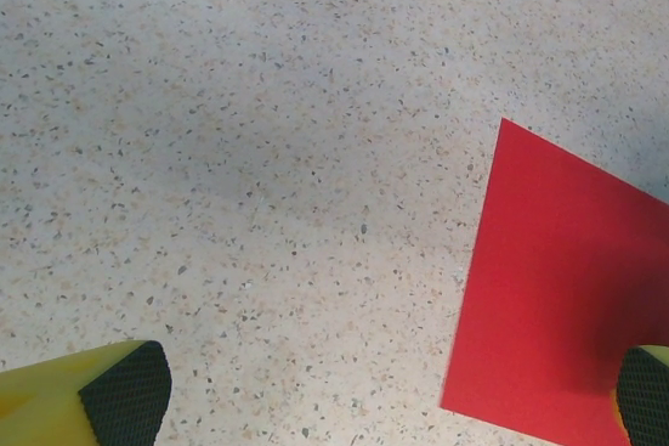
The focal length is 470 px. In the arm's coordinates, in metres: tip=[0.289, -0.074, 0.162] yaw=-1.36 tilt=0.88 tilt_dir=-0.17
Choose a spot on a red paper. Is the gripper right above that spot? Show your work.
Red paper: at (582, 277)
Where the gripper would land: (263, 355)
Error right in the picture ≈ 0.206 m
Error up in the picture ≈ 0.050 m
Picture right, in the arm's axes = (cos(yaw), sin(yaw)) = (cos(-1.36), sin(-1.36)) = (0.209, -0.978)
Picture up, in the arm's axes = (-sin(yaw), cos(yaw)) = (0.978, 0.209)
Move = error right * picture right + error up * picture up = 0.206 * (0.209, -0.978) + 0.050 * (0.978, 0.209) = (0.092, -0.191) m
Goal = tip + move = (0.289, -0.074) + (0.092, -0.191) = (0.381, -0.265) m
Length of the move = sqrt(0.092^2 + (-0.191)^2) = 0.212 m
Lined up (within 0.02 m)? 0.212 >= 0.02, so no
